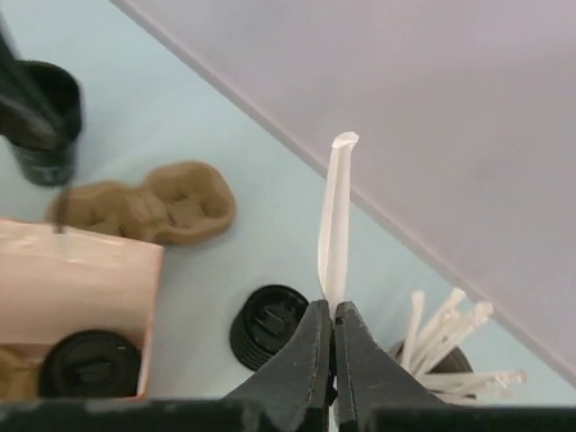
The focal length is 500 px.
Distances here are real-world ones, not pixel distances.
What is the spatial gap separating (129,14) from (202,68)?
0.15m

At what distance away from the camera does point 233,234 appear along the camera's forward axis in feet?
2.32

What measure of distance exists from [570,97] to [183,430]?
615mm

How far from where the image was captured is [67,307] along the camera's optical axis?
0.47 m

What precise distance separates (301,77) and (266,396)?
72.4cm

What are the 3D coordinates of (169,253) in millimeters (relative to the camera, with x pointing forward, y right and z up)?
(663, -151, -50)

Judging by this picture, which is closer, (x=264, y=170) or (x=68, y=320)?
(x=68, y=320)

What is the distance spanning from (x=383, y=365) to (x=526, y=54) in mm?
555

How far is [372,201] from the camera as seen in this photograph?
0.81 meters

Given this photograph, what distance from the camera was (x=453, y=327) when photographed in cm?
50.0

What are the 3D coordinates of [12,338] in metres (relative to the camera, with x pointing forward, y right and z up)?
(0.496, -0.262, -0.118)

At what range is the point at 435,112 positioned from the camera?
65.5cm

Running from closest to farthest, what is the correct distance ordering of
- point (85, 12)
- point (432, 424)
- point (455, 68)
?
point (432, 424) < point (455, 68) < point (85, 12)

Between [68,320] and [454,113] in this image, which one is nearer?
[68,320]

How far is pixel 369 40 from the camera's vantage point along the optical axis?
2.160 ft

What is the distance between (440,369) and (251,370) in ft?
0.74

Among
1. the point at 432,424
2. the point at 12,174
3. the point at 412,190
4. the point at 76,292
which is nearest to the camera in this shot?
the point at 432,424

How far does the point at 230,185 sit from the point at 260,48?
215 mm

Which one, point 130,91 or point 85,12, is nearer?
point 130,91

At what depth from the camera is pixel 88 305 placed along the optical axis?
1.530 ft

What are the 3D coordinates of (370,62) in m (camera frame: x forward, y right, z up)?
(0.675, 0.111, 0.203)

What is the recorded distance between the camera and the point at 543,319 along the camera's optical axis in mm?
728

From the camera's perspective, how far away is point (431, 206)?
74.5cm
